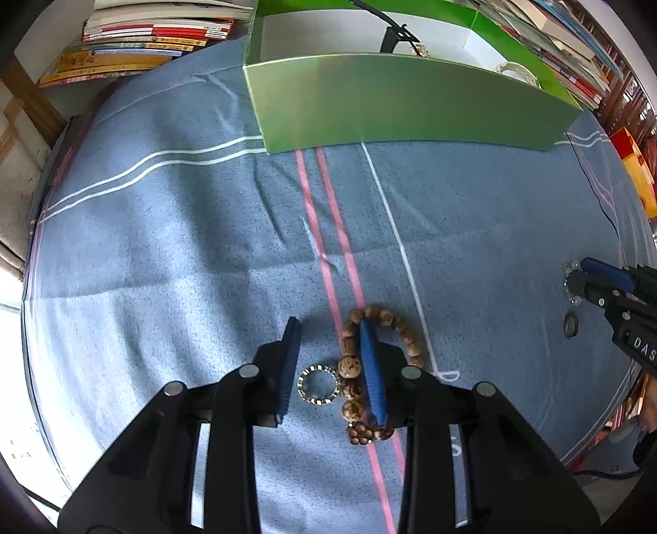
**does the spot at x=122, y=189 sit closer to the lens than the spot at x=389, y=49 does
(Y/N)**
N

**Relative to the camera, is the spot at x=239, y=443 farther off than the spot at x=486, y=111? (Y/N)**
N

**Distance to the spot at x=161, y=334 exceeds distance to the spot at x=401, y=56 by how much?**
about 33 millimeters

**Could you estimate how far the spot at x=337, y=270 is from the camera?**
about 137 millimeters

